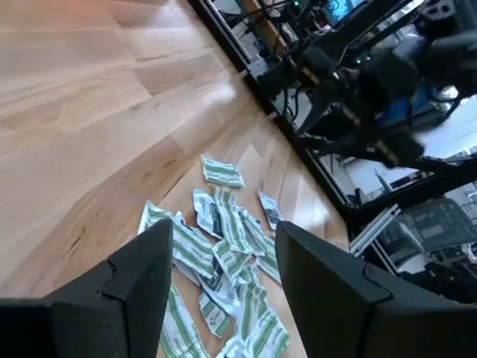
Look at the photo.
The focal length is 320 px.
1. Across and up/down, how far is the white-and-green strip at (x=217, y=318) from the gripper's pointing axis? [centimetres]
0.8 cm to the right / 13.9 cm down
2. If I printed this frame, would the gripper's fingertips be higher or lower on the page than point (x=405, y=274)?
higher
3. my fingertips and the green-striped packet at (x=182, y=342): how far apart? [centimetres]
15.0 cm
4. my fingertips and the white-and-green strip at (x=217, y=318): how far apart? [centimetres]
17.9 cm
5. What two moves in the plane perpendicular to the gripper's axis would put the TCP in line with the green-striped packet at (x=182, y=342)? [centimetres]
1.9 cm to the left / 12.8 cm down
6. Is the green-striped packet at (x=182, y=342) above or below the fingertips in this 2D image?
below
